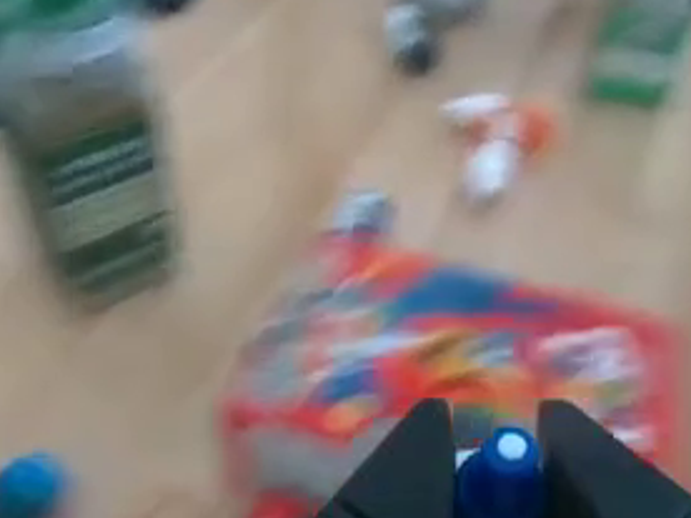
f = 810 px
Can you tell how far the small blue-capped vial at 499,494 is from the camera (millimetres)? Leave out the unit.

88

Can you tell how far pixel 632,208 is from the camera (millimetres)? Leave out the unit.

345

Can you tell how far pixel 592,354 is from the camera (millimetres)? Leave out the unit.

235

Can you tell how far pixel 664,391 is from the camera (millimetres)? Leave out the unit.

225

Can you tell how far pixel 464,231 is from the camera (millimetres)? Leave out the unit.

332

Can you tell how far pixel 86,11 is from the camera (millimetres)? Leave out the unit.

232

